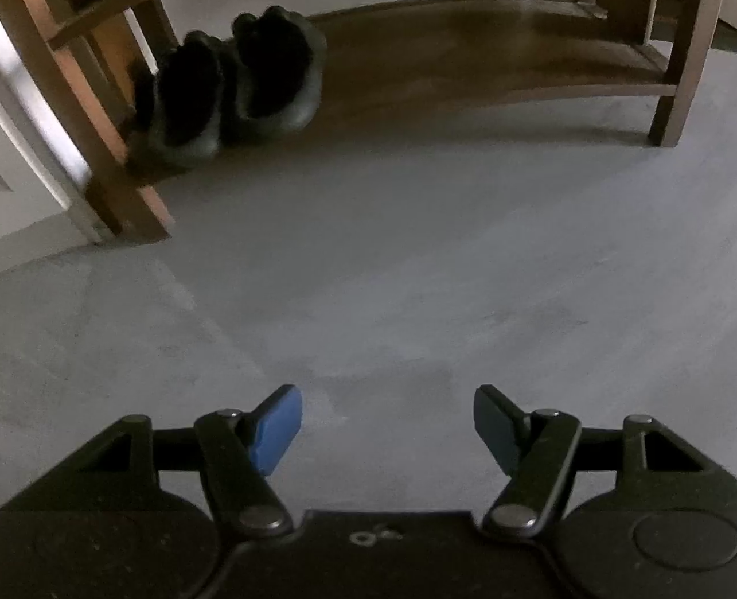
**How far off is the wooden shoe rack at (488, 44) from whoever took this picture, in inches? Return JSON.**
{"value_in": 17.2}

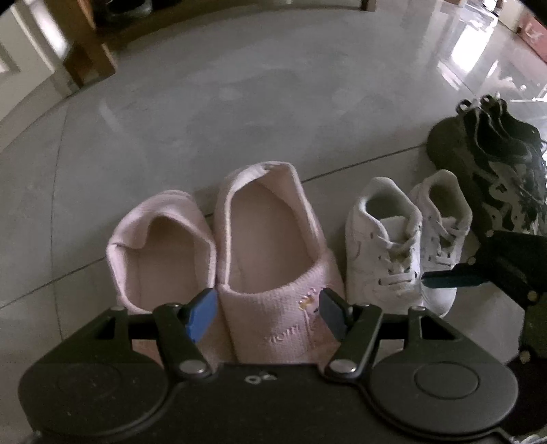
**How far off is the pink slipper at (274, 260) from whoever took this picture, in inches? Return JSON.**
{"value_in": 9.2}

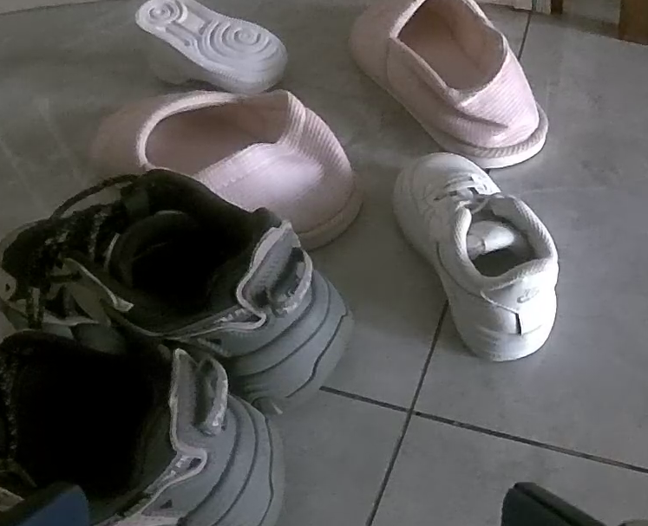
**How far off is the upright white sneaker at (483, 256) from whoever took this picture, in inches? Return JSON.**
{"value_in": 12.8}

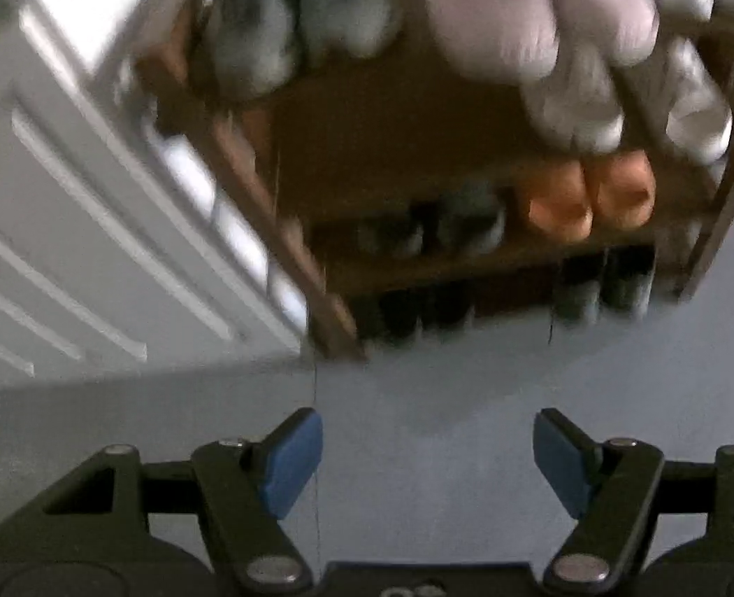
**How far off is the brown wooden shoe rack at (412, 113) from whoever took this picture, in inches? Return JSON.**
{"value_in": 25.3}

